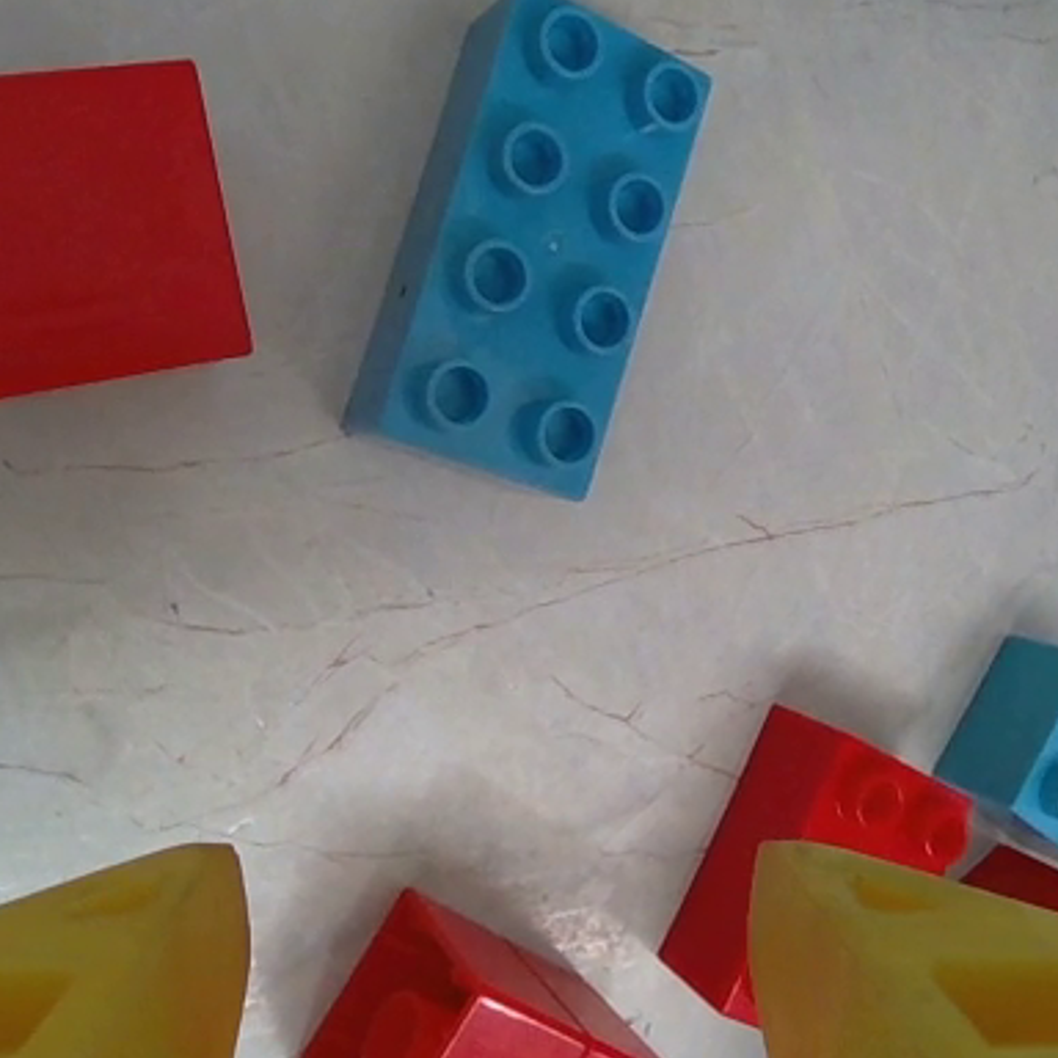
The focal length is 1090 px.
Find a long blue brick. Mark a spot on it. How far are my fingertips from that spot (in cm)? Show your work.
Where the fingertips would meet: pixel (497, 903), depth ≈ 9.3 cm
Long blue brick: pixel (533, 243), depth ≈ 14.4 cm
Ahead = object depth - fingertip depth = 14.4 - 9.3 = 5.1 cm
Right of the fingertips ≈ 0.5 cm
Down from the fingertips ≈ -6.8 cm
Straight-line distance = √(ahead² + right² + down²) = √(5.1² + 0.5² + (-6.8)²) = 8.5 cm
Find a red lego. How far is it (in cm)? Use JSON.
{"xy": [491, 1042], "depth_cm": 13.6}
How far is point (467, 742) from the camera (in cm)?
16.6
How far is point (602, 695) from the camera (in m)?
0.175
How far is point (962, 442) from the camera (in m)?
0.199
